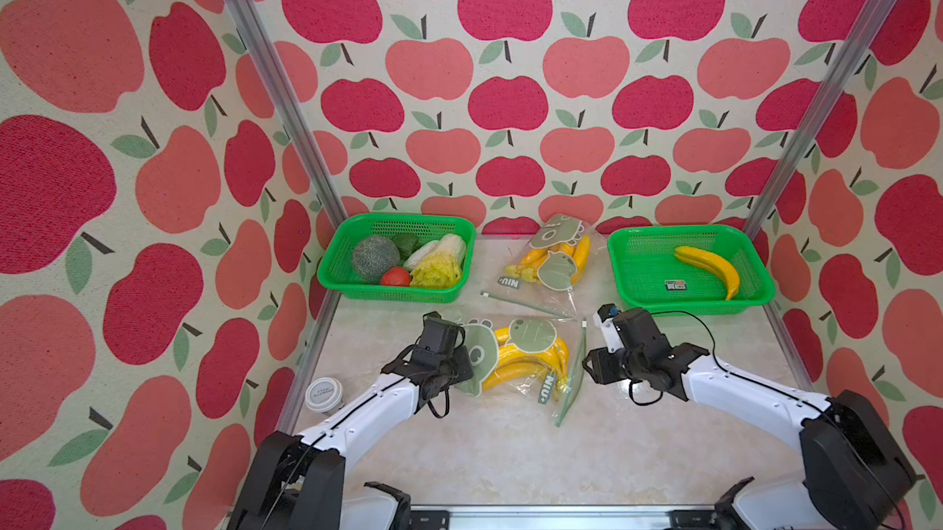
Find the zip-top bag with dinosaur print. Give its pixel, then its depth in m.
(524, 355), 0.884 m
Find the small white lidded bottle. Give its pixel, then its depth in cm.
(324, 395), 85.5 cm
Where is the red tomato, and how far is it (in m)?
(397, 276), 1.058 m
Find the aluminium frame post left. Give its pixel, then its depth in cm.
(292, 105), 94.2 cm
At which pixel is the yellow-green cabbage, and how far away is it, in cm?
(437, 264), 102.8 cm
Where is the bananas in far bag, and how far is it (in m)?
(527, 268), 1.089 m
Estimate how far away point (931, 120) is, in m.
0.689
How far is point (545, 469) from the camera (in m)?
0.830
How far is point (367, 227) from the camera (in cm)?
117.5
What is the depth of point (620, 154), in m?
1.084
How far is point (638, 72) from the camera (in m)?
0.922
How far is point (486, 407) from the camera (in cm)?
90.9
